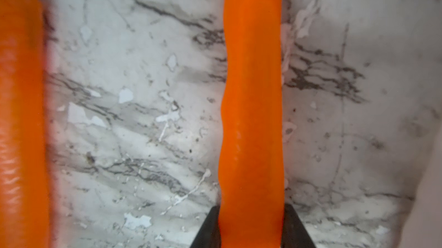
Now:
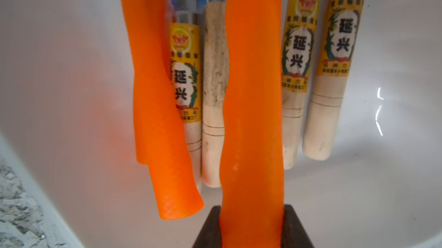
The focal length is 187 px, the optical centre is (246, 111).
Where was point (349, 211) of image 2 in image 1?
out of view
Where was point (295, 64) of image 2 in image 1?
out of view
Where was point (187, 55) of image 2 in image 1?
out of view
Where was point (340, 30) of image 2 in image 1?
out of view
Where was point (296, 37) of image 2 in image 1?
out of view
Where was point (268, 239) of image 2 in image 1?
moved
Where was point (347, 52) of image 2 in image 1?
out of view
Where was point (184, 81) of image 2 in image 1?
out of view
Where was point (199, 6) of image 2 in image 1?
out of view
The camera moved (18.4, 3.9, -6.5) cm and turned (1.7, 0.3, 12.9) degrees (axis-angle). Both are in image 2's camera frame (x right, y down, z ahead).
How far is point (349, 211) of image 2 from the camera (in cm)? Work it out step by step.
Same point in image 1: out of view, so can't triangulate
Depth by eye ~ 14.8 cm
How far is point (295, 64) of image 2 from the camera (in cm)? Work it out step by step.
Same point in image 1: out of view, so can't triangulate
Depth by eye ~ 12.9 cm
